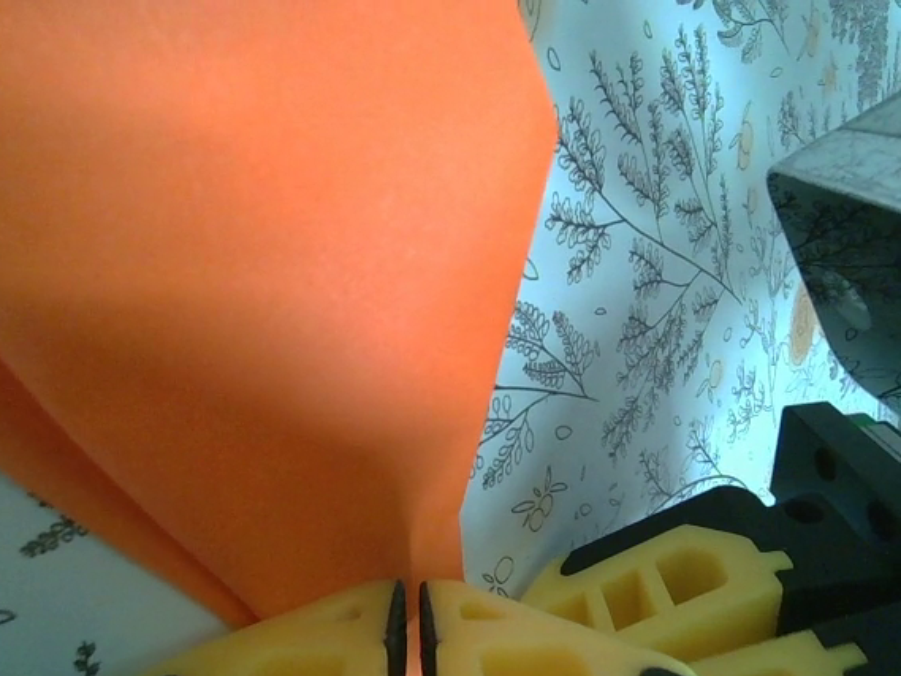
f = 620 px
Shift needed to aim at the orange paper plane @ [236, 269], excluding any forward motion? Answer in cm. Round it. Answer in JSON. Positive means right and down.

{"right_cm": -2, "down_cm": -5}

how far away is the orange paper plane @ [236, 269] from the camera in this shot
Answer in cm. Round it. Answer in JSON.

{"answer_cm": 7}

